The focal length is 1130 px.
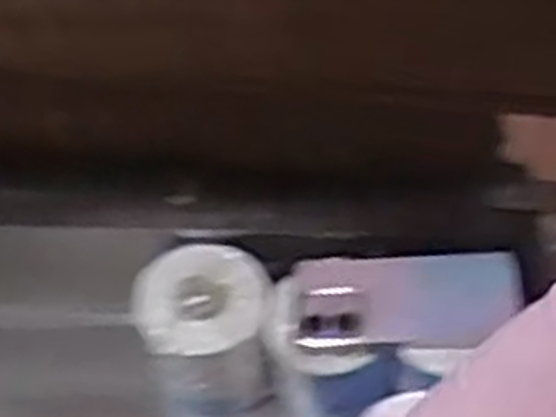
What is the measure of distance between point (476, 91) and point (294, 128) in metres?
0.153

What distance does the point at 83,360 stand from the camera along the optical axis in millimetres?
1105

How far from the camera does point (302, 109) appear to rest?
836mm

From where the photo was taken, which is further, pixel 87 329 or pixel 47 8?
pixel 87 329

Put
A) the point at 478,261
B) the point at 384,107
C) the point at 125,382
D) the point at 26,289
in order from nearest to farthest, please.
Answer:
the point at 384,107 < the point at 478,261 < the point at 26,289 < the point at 125,382

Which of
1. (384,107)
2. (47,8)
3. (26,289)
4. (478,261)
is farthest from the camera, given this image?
(26,289)

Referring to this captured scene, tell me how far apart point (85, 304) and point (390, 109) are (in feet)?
1.192

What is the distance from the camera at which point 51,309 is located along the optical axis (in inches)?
40.34

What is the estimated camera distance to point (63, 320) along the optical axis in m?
1.038

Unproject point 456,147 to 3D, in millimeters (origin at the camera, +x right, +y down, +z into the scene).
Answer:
(137, -47, 876)

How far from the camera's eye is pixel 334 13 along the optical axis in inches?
27.93

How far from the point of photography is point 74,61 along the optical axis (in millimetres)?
812

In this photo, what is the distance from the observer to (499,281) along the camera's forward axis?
88.1 cm

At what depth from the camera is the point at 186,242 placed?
941mm

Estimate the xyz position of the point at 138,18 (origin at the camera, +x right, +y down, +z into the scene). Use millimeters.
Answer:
(-92, -125, 740)

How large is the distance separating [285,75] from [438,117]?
122 millimetres

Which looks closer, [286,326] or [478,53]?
[478,53]

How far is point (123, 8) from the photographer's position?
725 millimetres

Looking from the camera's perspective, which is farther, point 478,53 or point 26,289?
point 26,289

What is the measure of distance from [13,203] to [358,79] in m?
0.323

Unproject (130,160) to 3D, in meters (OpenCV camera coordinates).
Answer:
(-0.132, -0.043, 1.001)

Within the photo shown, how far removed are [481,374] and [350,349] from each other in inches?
15.75

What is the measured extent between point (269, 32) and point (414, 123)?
15.5 cm
